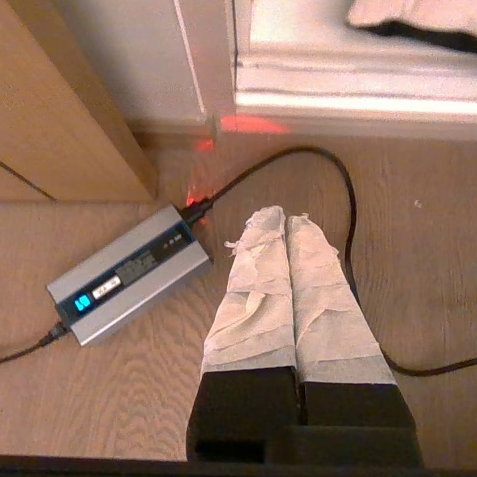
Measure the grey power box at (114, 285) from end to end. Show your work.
Real size ≈ 21.1 cm
Edge pixels: (63, 320), (192, 234)
Size in pixels = √((192 − 63)² + (320 − 234)²) = 155 px
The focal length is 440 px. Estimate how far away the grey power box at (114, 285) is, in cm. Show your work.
Depth = focal length × real size ÷ size in pixels = 440 × 21.1 ÷ 155 = 59.9 cm
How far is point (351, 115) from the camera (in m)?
0.642
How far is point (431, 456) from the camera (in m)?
0.588
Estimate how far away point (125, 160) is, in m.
0.501
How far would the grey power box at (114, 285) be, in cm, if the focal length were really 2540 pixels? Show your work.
Depth = focal length × real size ÷ size in pixels = 2540 × 21.1 ÷ 155 = 345.8 cm
